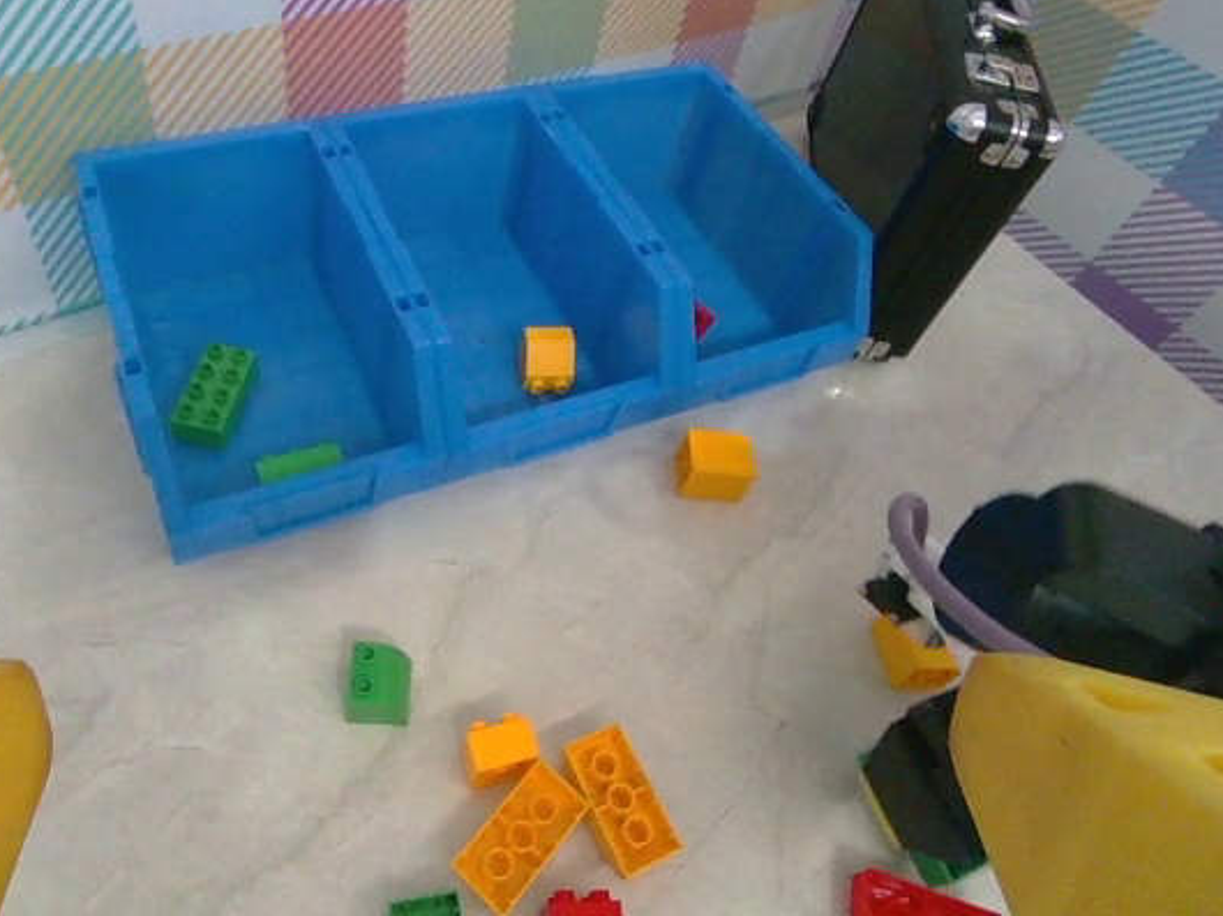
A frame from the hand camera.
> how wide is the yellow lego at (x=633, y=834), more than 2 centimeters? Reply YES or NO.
YES
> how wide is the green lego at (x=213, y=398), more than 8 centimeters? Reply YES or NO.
NO
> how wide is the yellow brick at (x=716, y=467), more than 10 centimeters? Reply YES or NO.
NO
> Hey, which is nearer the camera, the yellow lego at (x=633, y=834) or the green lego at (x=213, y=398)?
The yellow lego.
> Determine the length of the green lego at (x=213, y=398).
Around 65 millimeters long.
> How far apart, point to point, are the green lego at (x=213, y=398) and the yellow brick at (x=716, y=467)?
About 307 millimeters apart.
